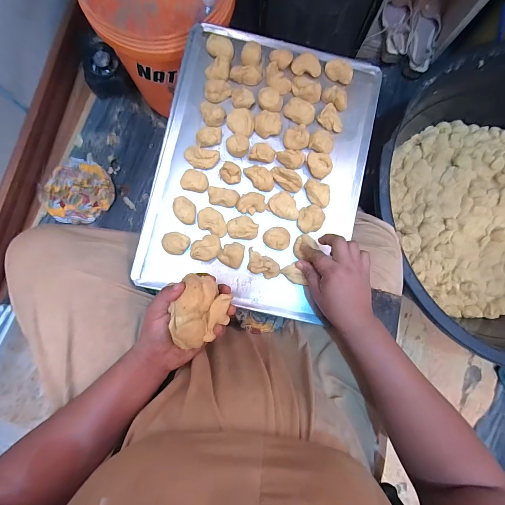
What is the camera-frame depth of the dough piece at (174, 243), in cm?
42.6
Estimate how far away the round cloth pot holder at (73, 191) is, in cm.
78.3
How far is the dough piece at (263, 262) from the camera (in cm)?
43.0
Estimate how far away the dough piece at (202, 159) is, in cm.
43.8
